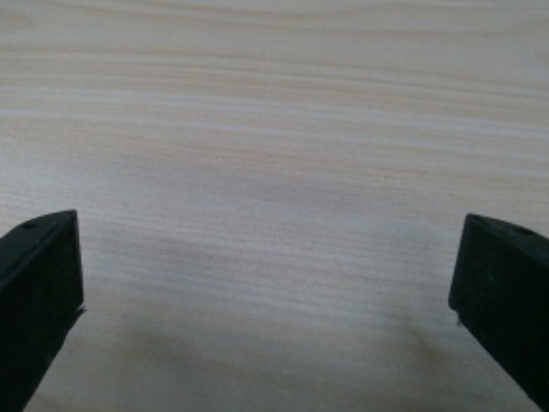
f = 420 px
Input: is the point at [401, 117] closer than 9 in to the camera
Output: yes
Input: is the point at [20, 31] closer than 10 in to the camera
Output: yes
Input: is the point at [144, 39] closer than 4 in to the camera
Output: no
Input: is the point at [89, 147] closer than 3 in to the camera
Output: no
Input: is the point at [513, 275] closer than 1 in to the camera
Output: no
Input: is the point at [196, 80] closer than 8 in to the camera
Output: yes
